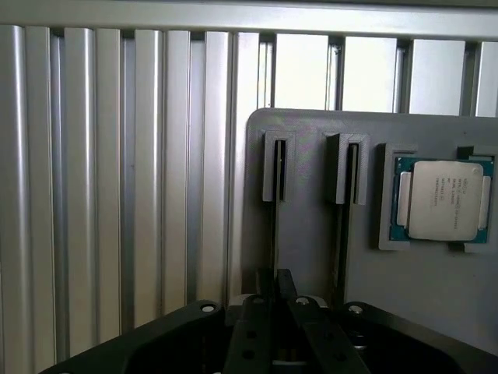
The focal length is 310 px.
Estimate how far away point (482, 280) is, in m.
0.176
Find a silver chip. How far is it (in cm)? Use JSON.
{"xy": [447, 187], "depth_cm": 15.7}
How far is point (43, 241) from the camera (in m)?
0.180
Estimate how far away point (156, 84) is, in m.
0.174
